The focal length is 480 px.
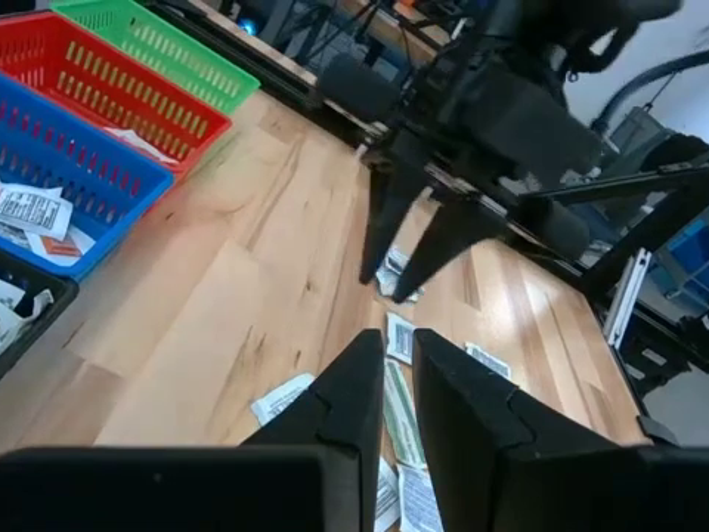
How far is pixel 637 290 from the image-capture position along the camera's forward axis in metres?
0.668

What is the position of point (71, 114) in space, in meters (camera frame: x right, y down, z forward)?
(-0.167, -0.089, 0.281)

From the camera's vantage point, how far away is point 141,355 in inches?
10.31

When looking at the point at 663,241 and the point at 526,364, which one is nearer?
the point at 526,364

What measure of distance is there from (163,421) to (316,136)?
0.445 m

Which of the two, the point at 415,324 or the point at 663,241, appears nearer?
the point at 415,324

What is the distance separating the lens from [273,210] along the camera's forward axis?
0.437m

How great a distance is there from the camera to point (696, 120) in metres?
3.655

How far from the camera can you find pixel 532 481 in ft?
0.166

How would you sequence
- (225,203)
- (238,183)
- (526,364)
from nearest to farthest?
(225,203) → (238,183) → (526,364)

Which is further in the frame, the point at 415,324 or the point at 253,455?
the point at 415,324

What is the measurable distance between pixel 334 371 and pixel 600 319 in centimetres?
71.6

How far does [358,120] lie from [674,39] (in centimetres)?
429.8

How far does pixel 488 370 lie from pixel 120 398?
0.216m

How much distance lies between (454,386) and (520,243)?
2.204ft

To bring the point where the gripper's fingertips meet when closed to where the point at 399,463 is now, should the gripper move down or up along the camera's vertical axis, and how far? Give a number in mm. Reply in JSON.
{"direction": "down", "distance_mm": 106}

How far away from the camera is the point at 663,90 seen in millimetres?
3665

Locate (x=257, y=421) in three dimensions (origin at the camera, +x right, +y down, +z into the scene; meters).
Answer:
(-0.055, 0.089, 0.271)

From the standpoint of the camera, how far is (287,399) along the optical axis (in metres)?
0.292

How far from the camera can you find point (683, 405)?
2.747 metres

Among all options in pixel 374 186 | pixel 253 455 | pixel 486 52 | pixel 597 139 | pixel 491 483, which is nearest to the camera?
pixel 253 455

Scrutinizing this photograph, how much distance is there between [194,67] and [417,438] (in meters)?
0.407

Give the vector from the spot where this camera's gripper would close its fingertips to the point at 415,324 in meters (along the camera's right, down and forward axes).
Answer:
(0.044, 0.032, 0.319)

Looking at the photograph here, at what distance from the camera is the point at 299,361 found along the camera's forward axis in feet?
1.056

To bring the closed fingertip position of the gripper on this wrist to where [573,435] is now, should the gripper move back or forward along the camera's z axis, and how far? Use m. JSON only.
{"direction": "back", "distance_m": 0.049}

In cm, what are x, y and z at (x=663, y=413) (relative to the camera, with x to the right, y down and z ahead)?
(166.6, 79.2, 254.1)

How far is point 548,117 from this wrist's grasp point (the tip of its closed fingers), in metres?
0.159
